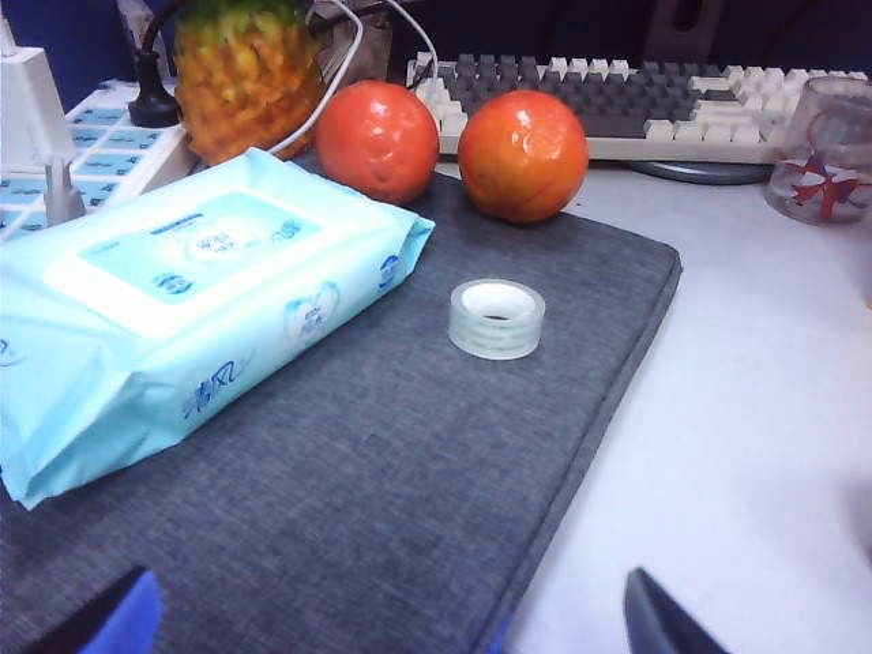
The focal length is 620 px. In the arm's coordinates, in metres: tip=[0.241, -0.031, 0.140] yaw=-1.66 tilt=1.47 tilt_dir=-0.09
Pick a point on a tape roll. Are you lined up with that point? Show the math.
Tape roll: pixel (497, 316)
Where the gripper would land if lowered straight down: below the image
Error right in the image ≈ 0.031 m
Error up in the image ≈ 0.189 m
Image right, in the arm's axes = (cos(yaw), sin(yaw)) = (cos(-1.66), sin(-1.66)) = (-0.089, -0.996)
Image up, in the arm's axes = (-sin(yaw), cos(yaw)) = (0.996, -0.089)
Move = error right * image right + error up * image up = 0.031 * (-0.089, -0.996) + 0.189 * (0.996, -0.089) = (0.185, -0.048) m
New position = tip + move = (0.241, -0.031) + (0.185, -0.048) = (0.426, -0.079) m
Length of the move = sqrt(0.185^2 + (-0.048)^2) = 0.191 m
Lined up (within 0.02 m)? 0.191 >= 0.02, so no
